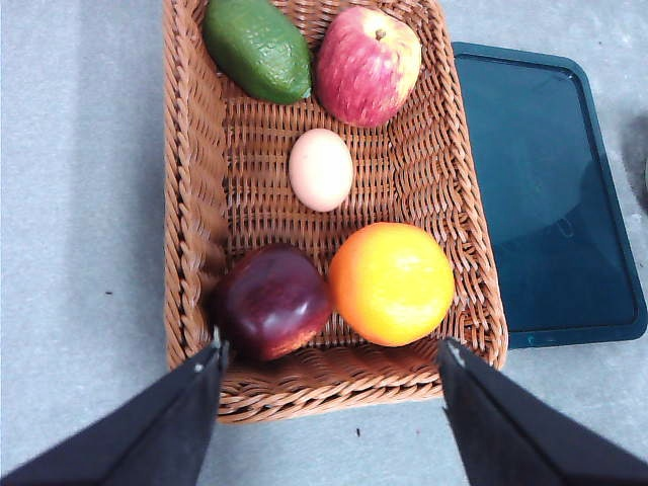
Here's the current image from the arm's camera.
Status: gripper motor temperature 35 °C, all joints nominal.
Can you tell how far the egg at (321, 170) is from the camera?
~29.9 cm
Tell me whether the surface at (550, 441) is closer to the camera than the red apple at (367, 65). Yes or no?
yes
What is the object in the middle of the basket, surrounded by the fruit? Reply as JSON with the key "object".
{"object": "egg"}
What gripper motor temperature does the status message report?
The gripper motor temperature is reported as 35 °C.
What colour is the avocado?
Dark green
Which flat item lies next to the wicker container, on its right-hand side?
A dark teal tray
In the actual world, the basket at (193, 182) is how far from the avocado at (257, 49)?
~10.2 cm
How much distance lies between the dark plum-coloured fruit at (269, 303) and the red apple at (367, 65), point to point?
~16.4 cm
